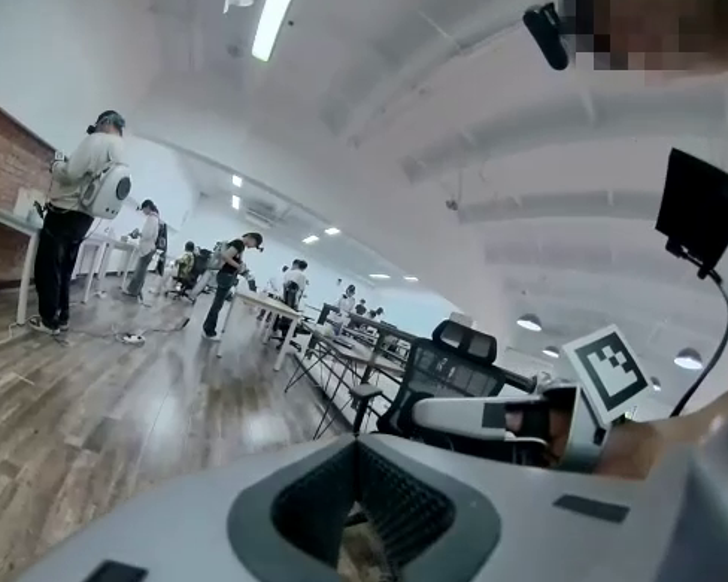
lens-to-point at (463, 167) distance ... 3.0 m
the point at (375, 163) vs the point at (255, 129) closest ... the point at (255, 129)
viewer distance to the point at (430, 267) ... 4.4 m
